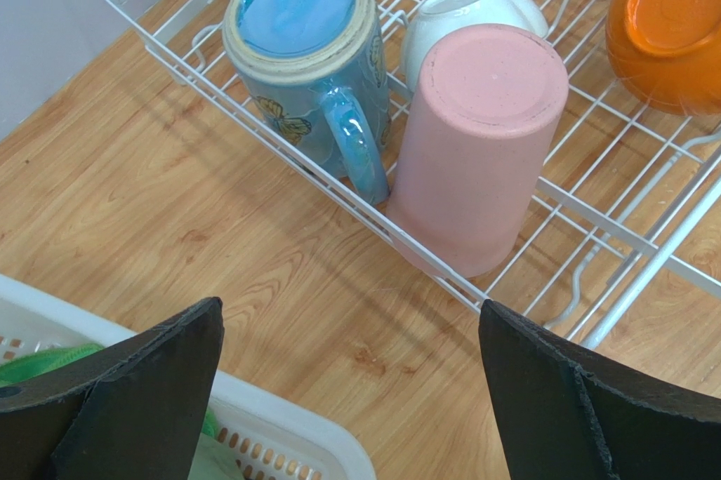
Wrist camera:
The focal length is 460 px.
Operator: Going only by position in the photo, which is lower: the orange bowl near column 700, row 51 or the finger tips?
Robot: the finger tips
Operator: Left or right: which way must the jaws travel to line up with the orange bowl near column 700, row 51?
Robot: right
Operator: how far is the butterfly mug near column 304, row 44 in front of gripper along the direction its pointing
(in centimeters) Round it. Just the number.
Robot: 15
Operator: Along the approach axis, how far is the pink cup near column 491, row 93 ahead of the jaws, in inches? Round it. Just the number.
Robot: 4
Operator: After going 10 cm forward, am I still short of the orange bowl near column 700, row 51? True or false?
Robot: true
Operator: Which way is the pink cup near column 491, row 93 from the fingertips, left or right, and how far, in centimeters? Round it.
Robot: right: 6
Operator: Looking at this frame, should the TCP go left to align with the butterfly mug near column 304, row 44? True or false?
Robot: true
